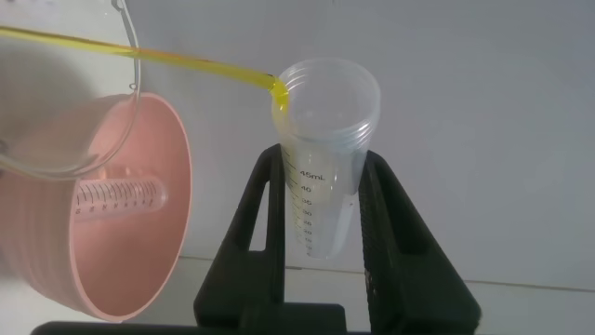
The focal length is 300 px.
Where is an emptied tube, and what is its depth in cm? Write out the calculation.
Location: (108, 198)
Endpoints: (118, 179), (120, 215)
Apparent size = √((120 − 118)² + (215 − 179)²) = 36 px
True size ≈ 2.7 cm
Depth = focal length × true size ÷ apparent size = 300 × 2.7 ÷ 36 = 22.5 cm
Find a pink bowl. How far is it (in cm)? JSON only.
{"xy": [98, 263], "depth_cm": 22.1}
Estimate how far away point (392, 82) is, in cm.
29.0
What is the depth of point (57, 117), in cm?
17.0
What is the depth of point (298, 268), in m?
0.396
